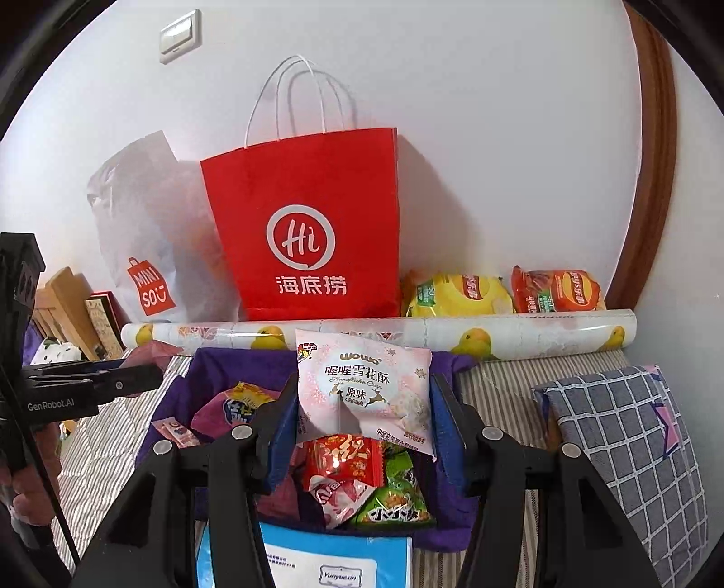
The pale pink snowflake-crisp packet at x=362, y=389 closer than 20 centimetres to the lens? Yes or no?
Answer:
yes
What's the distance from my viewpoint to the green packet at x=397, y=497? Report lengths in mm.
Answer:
178
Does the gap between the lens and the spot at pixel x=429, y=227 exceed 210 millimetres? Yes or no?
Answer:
yes
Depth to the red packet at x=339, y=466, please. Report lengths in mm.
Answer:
188
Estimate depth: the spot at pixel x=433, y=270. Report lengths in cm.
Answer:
44
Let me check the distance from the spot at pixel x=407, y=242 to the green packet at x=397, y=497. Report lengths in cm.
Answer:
35
